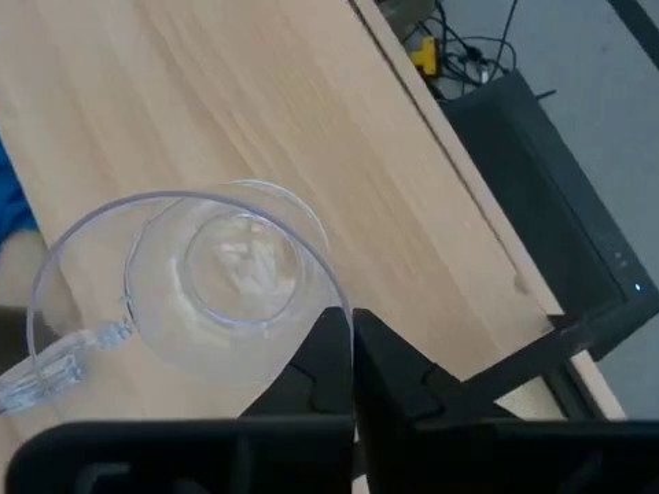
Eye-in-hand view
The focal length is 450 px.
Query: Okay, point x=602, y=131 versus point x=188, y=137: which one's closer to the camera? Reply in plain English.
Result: point x=188, y=137
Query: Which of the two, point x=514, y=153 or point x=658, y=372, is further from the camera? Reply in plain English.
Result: I'd go with point x=658, y=372.
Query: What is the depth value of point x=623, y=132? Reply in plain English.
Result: It's roughly 133.0 centimetres from the lens.
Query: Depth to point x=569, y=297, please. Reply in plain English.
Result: It's about 70.9 centimetres away.
